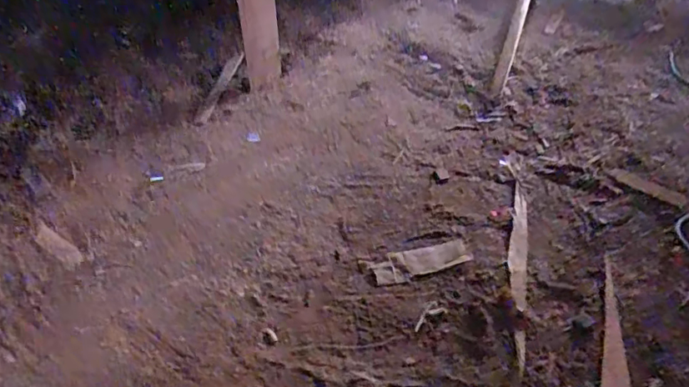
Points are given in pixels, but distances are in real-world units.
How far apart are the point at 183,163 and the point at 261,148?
143mm

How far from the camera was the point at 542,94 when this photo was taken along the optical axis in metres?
1.078

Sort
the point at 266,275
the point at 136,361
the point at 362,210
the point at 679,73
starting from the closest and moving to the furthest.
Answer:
1. the point at 136,361
2. the point at 266,275
3. the point at 362,210
4. the point at 679,73

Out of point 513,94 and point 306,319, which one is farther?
point 513,94

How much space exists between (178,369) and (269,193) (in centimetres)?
30.5

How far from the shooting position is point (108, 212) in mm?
871

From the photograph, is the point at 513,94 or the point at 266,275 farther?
the point at 513,94

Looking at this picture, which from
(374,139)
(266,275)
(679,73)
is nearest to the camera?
(266,275)

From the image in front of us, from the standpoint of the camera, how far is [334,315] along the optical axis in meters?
0.716

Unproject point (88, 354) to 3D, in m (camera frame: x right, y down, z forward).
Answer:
(-0.320, 0.201, 0.678)

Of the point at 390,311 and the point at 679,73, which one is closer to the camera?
the point at 390,311

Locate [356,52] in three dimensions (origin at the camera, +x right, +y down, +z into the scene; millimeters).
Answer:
(25, -292, 1118)

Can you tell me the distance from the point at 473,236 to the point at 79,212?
0.621 m

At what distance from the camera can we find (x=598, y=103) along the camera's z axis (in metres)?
1.031

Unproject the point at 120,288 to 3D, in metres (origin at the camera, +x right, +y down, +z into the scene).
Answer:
(-0.312, 0.132, 0.755)

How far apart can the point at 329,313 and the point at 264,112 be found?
44.1cm

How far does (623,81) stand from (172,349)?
970 mm

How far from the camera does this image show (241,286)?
74.6 centimetres

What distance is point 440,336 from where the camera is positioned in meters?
0.699

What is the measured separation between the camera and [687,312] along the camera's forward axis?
0.693 metres

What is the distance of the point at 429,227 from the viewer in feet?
2.696

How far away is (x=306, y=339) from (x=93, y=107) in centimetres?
67.6

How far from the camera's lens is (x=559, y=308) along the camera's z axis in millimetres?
720
